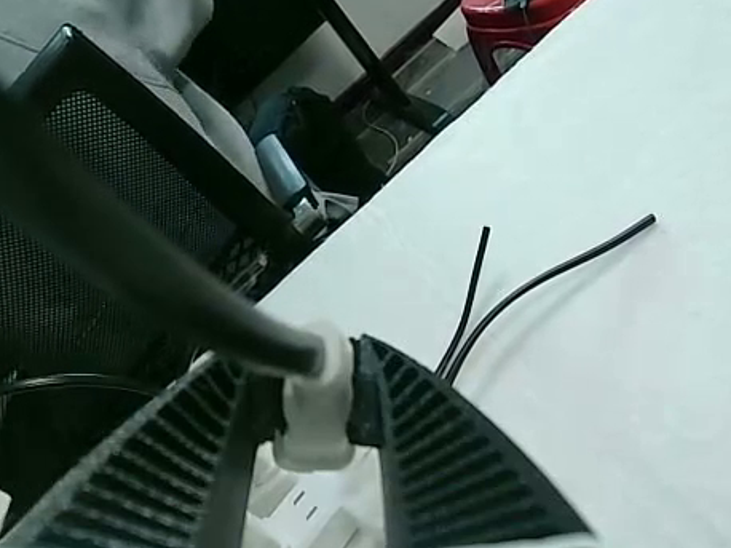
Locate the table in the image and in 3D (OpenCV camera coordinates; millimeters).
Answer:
[683,349], at (117, 27, 269)

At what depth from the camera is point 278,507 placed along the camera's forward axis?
31.2 cm

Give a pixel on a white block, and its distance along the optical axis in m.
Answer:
[302, 540], 0.294 m

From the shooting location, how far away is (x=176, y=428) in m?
0.10

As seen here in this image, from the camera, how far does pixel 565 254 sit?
1.086ft

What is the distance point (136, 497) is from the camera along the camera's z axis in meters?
0.09

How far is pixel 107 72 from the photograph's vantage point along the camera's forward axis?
0.56m

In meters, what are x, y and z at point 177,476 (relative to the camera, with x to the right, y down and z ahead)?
(-0.025, 0.027, 0.095)

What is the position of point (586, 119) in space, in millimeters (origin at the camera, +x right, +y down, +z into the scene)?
(116, -82, 380)

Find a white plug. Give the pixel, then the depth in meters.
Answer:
[318,419], 0.124 meters

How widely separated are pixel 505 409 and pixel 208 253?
47.6 cm

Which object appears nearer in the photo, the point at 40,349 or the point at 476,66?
the point at 40,349

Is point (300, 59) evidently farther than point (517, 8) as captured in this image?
Yes

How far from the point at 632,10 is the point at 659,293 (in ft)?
0.67

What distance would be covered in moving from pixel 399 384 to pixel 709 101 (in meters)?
0.28

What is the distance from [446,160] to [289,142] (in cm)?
73.1

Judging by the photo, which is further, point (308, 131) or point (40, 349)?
point (308, 131)

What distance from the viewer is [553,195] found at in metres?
0.36

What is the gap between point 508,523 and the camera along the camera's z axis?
88 millimetres

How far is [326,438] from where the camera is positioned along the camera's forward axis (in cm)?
12.7
